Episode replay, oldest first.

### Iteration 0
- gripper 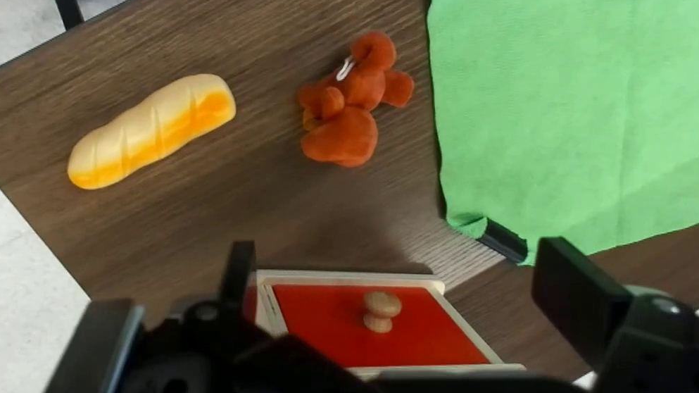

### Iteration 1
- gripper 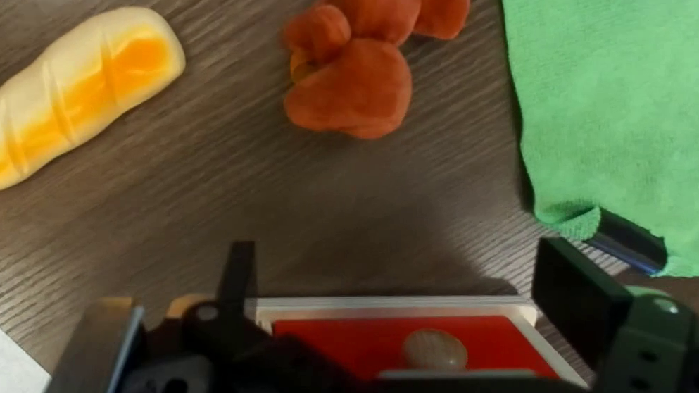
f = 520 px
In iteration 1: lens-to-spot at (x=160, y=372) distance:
11 centimeters

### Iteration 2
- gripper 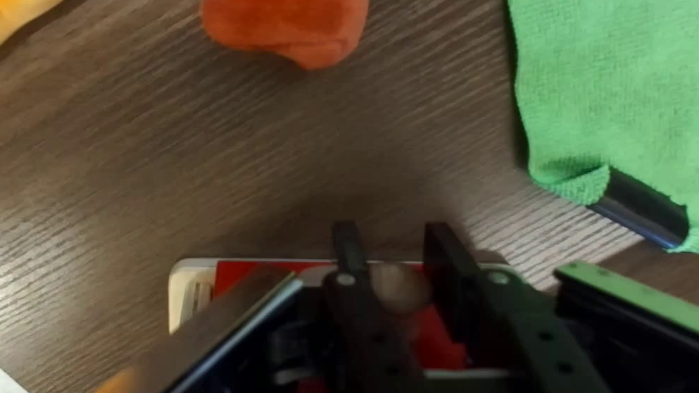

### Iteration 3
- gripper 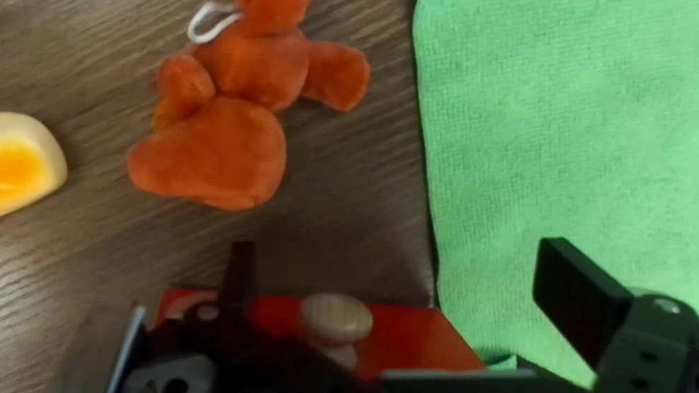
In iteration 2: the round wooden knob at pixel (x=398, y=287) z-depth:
16 centimeters
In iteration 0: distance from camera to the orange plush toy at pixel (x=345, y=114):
30 centimeters
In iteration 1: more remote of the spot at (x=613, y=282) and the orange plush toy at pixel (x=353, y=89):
the orange plush toy at pixel (x=353, y=89)
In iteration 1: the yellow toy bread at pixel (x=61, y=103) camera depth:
18 centimeters
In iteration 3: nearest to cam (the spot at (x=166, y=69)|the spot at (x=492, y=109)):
the spot at (x=166, y=69)
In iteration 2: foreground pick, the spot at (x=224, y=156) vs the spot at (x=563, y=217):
the spot at (x=224, y=156)
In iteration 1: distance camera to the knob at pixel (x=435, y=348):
20 centimeters
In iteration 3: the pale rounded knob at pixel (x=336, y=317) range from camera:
18 centimeters
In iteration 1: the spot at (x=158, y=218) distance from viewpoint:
22 centimeters
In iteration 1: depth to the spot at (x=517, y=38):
23 centimeters
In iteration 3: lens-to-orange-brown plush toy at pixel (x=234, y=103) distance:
16 centimeters
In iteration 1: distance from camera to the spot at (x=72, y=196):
21 centimeters
